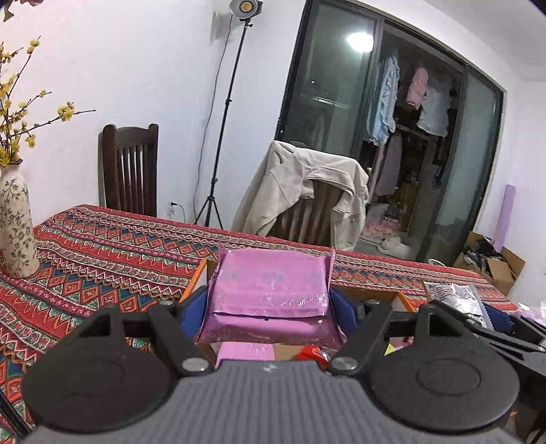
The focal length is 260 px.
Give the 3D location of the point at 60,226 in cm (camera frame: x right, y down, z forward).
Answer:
(-48.9, -0.3, 44.5)

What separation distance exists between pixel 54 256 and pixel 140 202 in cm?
63.4

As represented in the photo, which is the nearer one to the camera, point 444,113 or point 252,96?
point 252,96

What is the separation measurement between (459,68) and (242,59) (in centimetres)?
223.6

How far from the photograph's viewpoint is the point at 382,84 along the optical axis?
212.2 centimetres

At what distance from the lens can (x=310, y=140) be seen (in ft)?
6.451

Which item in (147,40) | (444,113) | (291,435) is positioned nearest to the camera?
(291,435)

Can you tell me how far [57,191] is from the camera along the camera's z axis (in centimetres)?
48.1

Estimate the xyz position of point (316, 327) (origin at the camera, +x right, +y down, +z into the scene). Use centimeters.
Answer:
(2.3, 4.9, 11.8)

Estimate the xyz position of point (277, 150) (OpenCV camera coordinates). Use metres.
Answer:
(0.031, -0.342, 1.107)

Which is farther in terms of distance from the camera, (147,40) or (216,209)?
(216,209)

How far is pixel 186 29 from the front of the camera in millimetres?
948

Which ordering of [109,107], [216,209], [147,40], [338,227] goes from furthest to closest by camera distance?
[216,209] > [338,227] > [147,40] > [109,107]

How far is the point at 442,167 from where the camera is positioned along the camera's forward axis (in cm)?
293.0

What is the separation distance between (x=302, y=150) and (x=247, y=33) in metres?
1.095

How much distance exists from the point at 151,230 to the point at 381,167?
315.1 cm

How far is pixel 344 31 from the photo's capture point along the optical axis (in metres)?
1.576

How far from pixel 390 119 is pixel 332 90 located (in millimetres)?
866

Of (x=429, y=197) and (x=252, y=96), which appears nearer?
(x=252, y=96)

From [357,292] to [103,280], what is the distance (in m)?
0.420

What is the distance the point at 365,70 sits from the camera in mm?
1700

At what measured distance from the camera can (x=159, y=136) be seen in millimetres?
1058

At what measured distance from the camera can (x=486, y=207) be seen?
2038mm
